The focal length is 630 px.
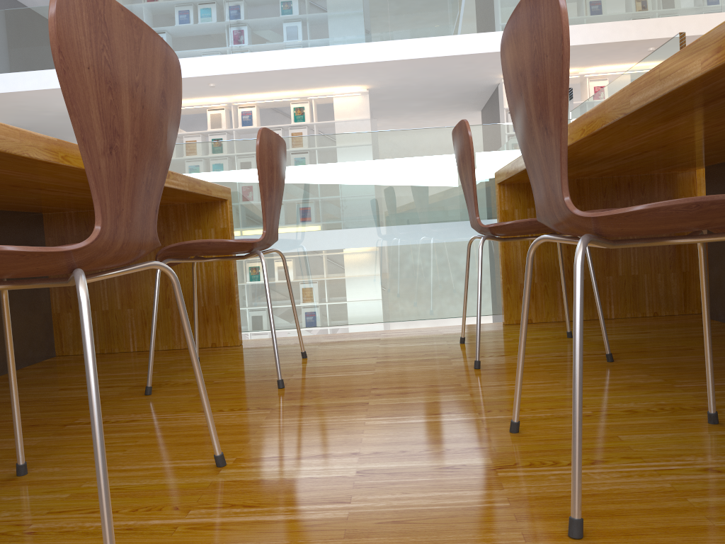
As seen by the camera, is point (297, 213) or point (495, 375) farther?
point (297, 213)

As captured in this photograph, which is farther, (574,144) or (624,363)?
(624,363)

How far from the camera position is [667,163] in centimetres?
206

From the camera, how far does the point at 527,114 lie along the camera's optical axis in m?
0.92

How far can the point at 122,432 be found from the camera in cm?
134

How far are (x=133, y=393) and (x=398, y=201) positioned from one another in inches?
49.9

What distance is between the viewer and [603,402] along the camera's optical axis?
1328 mm

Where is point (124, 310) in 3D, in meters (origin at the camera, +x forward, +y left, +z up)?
(2.41, 0.91, -0.15)

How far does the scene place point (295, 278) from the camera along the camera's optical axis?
2519 millimetres

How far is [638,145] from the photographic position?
150 centimetres

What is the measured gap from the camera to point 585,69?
7.98 meters

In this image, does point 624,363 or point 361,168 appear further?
point 361,168

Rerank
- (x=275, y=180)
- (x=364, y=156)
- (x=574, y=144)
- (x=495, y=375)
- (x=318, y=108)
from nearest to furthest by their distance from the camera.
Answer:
(x=574, y=144) < (x=495, y=375) < (x=275, y=180) < (x=364, y=156) < (x=318, y=108)

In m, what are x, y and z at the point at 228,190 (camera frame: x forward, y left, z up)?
(2.37, 0.51, 0.31)

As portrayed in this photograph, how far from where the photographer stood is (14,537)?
2.84 feet

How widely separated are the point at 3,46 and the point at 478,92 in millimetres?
6076

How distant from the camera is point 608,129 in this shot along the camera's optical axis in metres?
1.20

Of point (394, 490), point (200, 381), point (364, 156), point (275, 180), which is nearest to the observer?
point (394, 490)

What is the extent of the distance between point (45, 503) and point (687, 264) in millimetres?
2314

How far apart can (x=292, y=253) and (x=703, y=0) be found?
6613mm

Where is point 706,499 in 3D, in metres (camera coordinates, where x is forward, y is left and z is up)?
(0.85, -0.46, -0.31)

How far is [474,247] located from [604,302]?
0.55m

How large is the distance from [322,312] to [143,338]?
698mm
